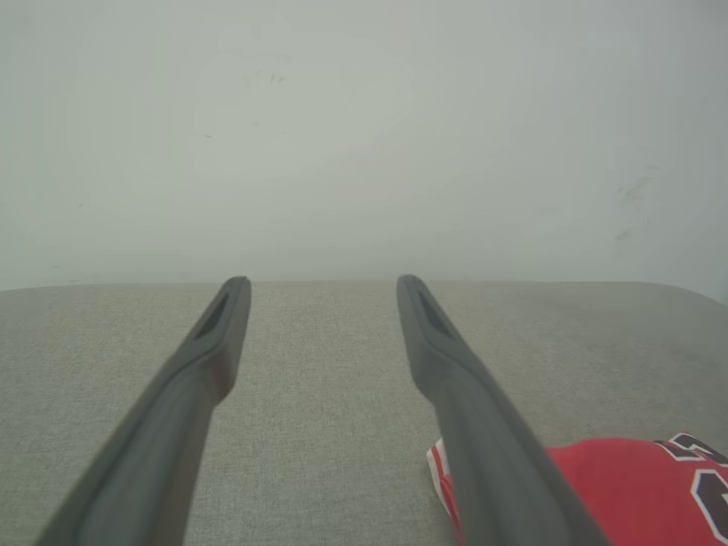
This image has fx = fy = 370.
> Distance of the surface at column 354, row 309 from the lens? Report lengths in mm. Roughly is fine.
Around 428 mm.
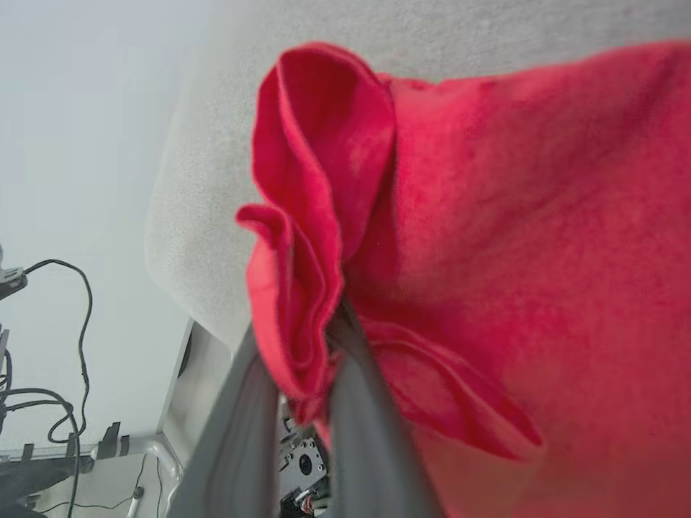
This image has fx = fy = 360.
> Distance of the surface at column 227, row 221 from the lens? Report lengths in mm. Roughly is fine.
Around 302 mm.
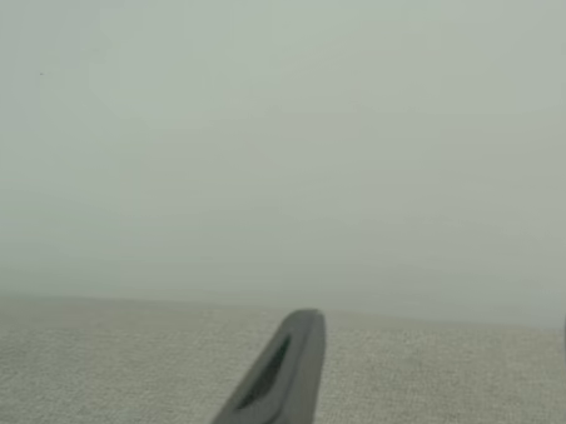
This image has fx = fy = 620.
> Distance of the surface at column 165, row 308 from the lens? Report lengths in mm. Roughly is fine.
Around 554 mm.
